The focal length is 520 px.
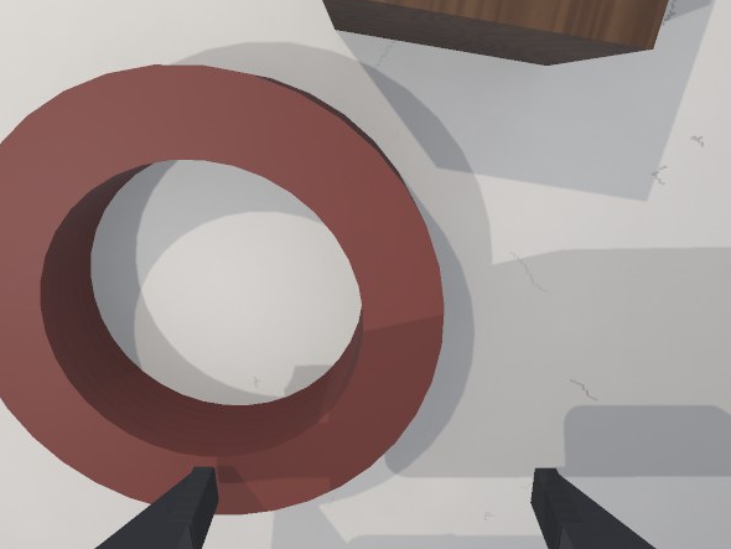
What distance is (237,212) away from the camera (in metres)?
0.139

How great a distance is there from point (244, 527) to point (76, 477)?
5.6 cm

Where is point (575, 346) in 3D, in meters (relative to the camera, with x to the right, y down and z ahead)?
(0.060, 0.021, 0.152)

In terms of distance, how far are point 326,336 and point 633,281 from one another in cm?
8.7

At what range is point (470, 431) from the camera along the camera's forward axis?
0.161 metres

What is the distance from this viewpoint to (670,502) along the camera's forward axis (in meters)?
0.170

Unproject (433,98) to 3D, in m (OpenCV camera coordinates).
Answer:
(0.017, -0.043, 0.130)

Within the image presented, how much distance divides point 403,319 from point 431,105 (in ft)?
0.175

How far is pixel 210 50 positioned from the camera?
126 mm

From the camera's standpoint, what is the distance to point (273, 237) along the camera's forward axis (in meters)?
0.141

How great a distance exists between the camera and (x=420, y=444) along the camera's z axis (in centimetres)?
16.3

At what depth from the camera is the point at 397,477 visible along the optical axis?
167mm

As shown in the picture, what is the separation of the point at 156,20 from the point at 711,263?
15.6 cm

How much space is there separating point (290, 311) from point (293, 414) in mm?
29

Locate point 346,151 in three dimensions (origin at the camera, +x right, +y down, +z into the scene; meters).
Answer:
(-0.004, -0.026, 0.110)

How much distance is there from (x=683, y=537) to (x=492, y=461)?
7.1 centimetres

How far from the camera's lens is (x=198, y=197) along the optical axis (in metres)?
0.137

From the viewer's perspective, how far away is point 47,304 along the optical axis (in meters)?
0.124
